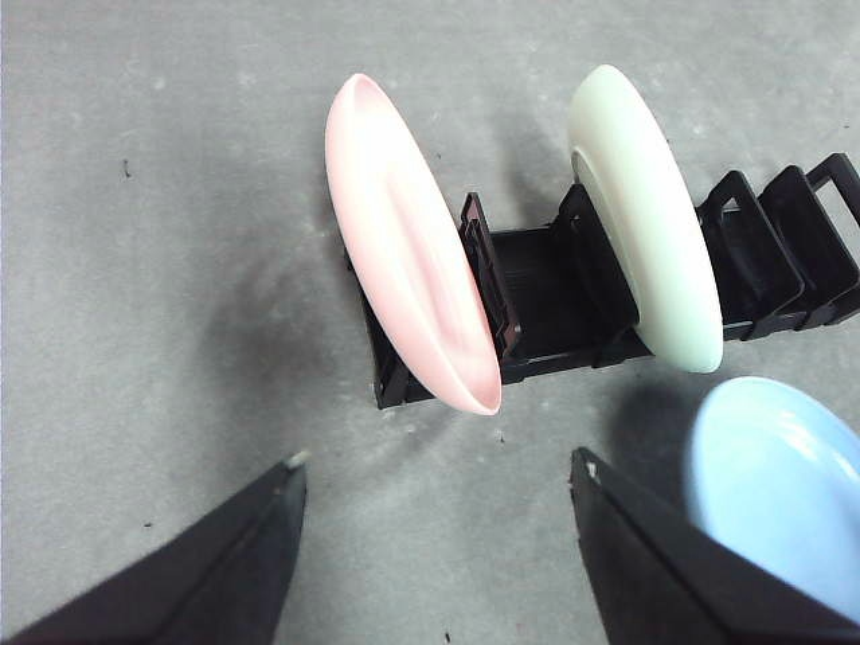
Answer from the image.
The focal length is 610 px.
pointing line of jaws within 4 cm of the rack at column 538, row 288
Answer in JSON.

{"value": false}

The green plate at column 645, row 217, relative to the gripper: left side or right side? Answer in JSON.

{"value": "right"}

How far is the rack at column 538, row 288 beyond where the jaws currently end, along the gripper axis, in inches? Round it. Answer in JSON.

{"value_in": 13}

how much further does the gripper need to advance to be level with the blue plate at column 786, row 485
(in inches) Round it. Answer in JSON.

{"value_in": 10}

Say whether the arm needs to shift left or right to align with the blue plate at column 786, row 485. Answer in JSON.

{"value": "right"}

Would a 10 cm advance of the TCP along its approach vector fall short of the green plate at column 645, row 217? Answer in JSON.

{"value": true}

